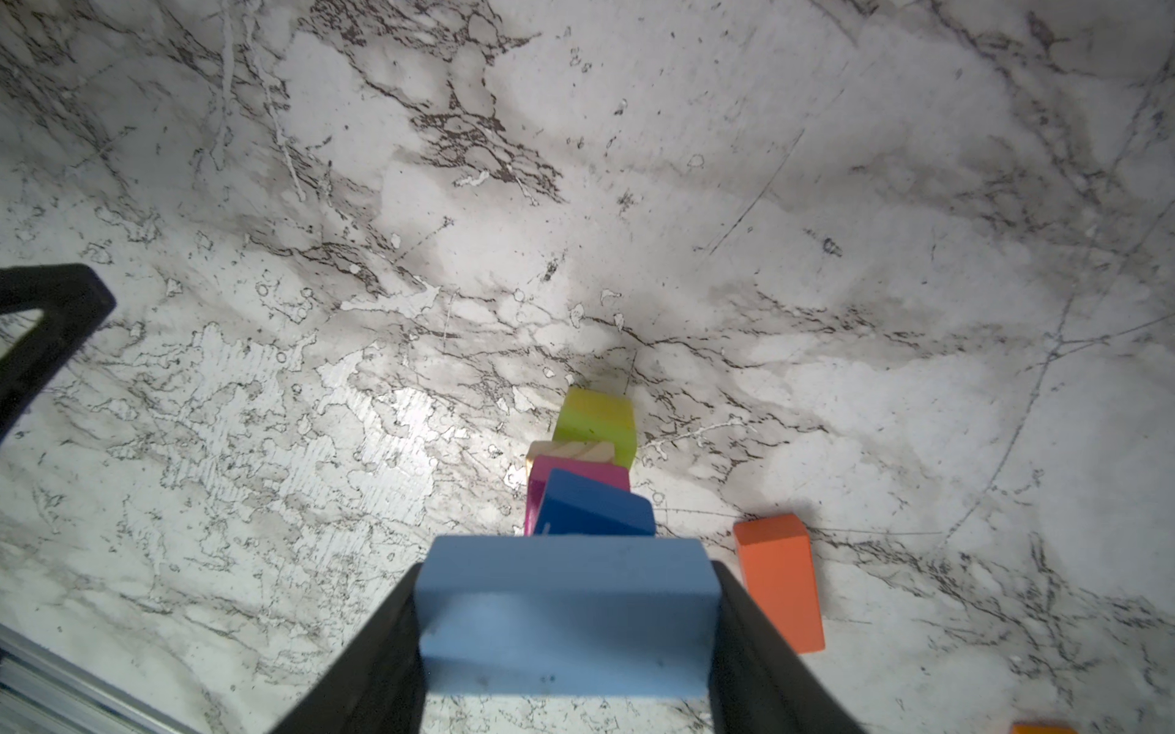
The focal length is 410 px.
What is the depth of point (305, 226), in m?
0.18
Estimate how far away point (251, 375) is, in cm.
20.4
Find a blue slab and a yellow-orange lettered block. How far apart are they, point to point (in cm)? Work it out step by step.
Blue slab: at (548, 615), depth ≈ 7.9 cm
Yellow-orange lettered block: at (593, 416), depth ≈ 15.8 cm
Offset in the image plane ≈ 2.8 cm
Depth offset = 15.8 − 7.9 = 7.9 cm
Straight-line distance = √(offset in the image plane² + depth offset²) = √(2.8² + 7.9²) = 8.4 cm
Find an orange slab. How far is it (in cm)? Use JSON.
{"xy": [773, 541], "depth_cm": 18.1}
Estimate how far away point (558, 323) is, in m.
0.18
